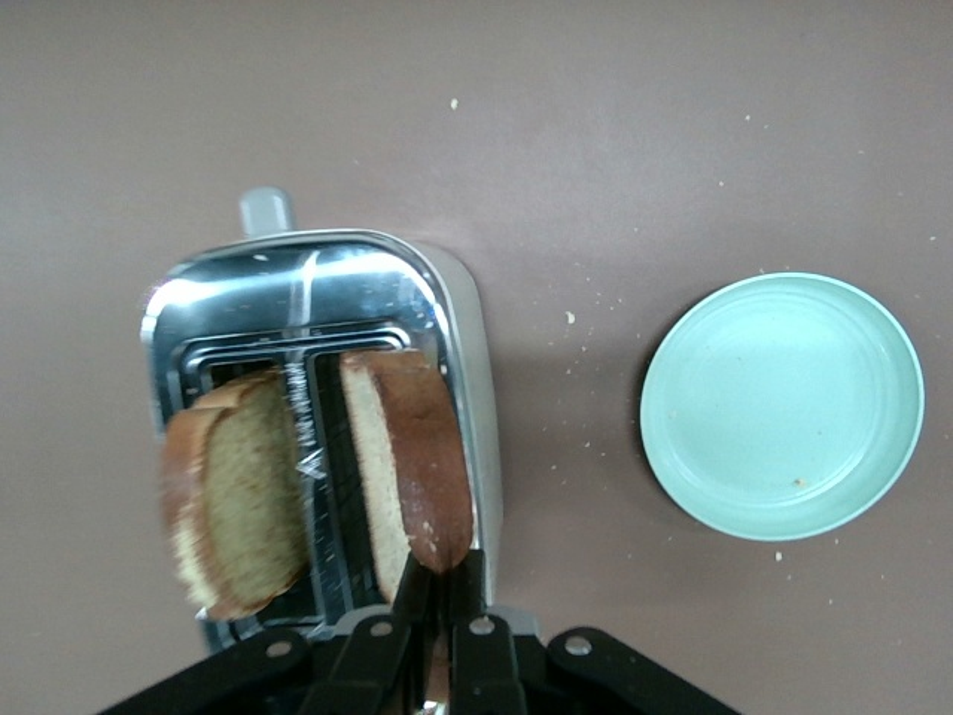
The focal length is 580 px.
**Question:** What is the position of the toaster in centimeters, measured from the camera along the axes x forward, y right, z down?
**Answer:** (26.1, -8.7, -3.0)

